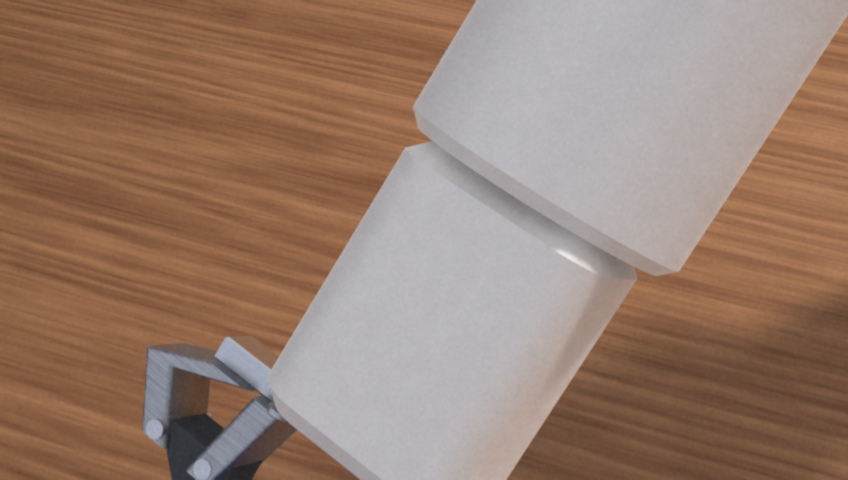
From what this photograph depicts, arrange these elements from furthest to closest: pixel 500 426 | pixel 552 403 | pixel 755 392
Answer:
pixel 755 392
pixel 552 403
pixel 500 426

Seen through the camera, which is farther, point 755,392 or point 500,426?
point 755,392

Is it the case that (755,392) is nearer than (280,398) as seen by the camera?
No

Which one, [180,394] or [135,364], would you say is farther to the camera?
[135,364]

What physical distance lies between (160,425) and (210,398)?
170mm

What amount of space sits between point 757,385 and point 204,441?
9.53 inches

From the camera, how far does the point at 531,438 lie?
25.0 cm

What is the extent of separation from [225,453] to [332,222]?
0.24 m

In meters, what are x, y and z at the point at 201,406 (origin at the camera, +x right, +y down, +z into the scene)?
(-0.053, 0.040, 0.268)

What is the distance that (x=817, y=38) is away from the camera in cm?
21.1

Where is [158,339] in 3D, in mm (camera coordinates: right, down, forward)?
(-104, 39, 442)

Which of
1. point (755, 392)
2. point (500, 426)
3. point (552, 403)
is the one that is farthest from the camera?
point (755, 392)

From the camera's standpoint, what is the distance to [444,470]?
21.4cm

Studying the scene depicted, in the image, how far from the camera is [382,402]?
8.52 inches

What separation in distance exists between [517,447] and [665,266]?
0.173 feet

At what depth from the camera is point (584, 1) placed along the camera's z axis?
202 millimetres

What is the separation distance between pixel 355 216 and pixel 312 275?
0.04 m

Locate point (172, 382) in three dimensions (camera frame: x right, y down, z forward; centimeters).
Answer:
(-5.7, 3.2, 25.6)

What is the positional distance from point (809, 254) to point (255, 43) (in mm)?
289

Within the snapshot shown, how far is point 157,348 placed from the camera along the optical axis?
258mm

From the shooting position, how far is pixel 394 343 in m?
0.22

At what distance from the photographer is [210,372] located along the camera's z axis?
0.25m

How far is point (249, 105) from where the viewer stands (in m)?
0.54
